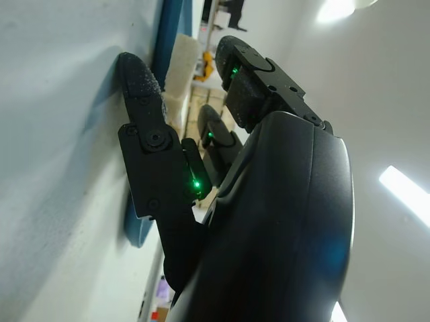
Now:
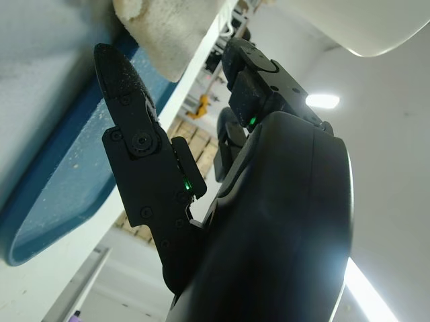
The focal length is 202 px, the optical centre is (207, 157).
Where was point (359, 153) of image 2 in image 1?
[391, 58]
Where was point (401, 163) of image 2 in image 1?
out of view
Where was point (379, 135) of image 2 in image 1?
[411, 31]
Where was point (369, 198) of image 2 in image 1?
[412, 106]
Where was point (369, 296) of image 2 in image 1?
[425, 203]
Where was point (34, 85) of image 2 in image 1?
[112, 168]
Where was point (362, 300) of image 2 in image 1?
[418, 208]
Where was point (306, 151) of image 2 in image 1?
on the gripper
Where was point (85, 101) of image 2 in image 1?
moved
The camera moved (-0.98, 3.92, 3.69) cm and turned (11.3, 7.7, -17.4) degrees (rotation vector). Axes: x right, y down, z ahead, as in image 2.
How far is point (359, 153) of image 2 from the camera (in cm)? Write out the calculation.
In image 1: (391, 58)
Lens distortion: too large to triangulate
Estimated depth ≈ 276.1 cm
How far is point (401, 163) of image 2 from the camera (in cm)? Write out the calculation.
In image 1: out of view, so can't triangulate
Estimated depth ≈ 231.5 cm
